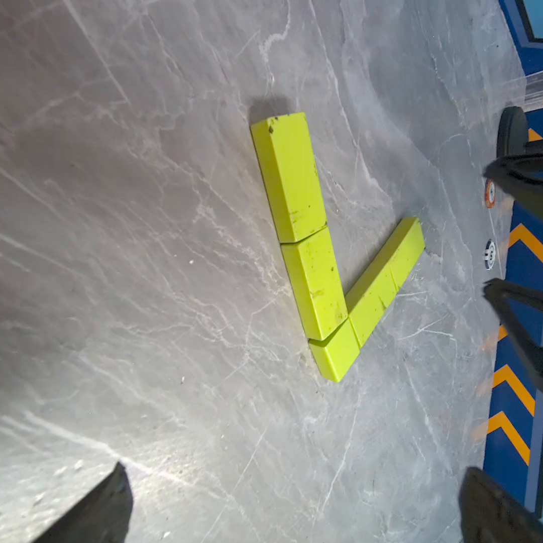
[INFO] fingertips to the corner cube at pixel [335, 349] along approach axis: 0.121 meters.
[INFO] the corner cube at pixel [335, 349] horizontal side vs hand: Right.
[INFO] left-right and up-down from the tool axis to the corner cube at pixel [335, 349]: Right 0.024 meters; down 0.041 meters.
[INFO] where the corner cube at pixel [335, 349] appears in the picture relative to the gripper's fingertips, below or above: Above.
